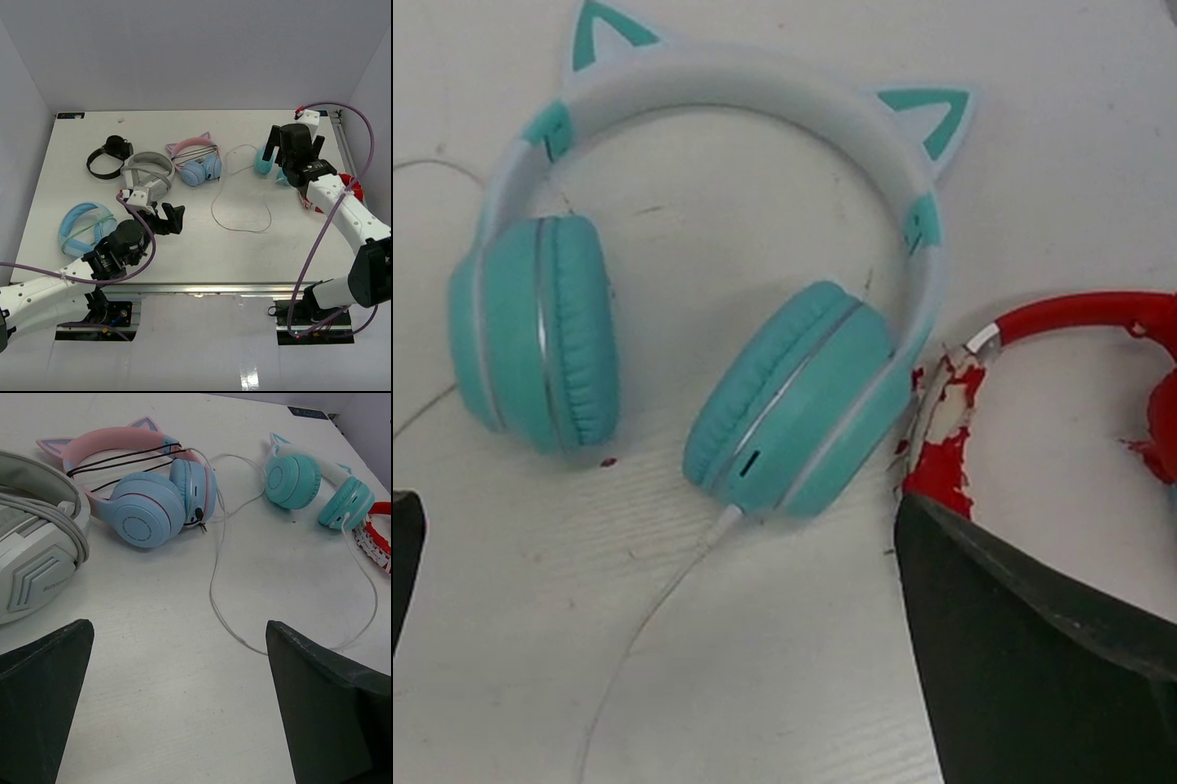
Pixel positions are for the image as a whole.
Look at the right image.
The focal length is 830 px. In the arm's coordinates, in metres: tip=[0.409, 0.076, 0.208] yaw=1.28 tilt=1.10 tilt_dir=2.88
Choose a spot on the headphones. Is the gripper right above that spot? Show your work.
Headphones: at (540, 334)
Spot straight below the gripper: (703, 563)
Gap right in the picture ~ -0.048 m
Gap up in the picture ~ 0.067 m
Picture right, in the arm's axes = (cos(yaw), sin(yaw)) = (cos(1.28), sin(1.28)) = (0.287, 0.958)
Picture up, in the arm's axes = (-sin(yaw), cos(yaw)) = (-0.958, 0.287)
Move = gap right * picture right + gap up * picture up = -0.048 * (0.287, 0.958) + 0.067 * (-0.958, 0.287) = (-0.078, -0.027) m
New position = tip + move = (0.409, 0.076) + (-0.078, -0.027) = (0.331, 0.049) m
Distance to move = sqrt((-0.078)**2 + (-0.027)**2) = 0.083 m
Lined up (within 0.02 m)? 0.083 >= 0.02, so no
